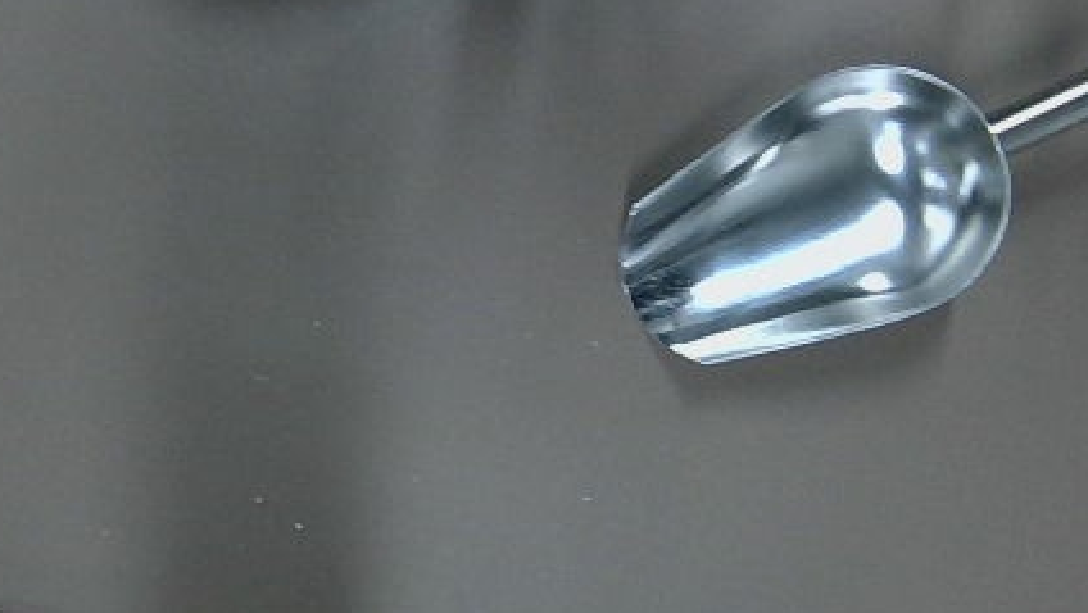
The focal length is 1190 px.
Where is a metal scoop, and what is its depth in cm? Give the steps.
Position in the image: (845, 214)
Endpoints: (905, 68), (961, 292)
Apparent size = √((961 - 905)² + (292 - 68)²) = 231 px
Actual size ≈ 8.8 cm
Depth = focal length × actual size / apparent size = 1190 × 8.8 / 231 = 45.3 cm
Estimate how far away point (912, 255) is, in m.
0.463
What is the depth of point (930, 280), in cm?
45.7
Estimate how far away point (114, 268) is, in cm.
49.3
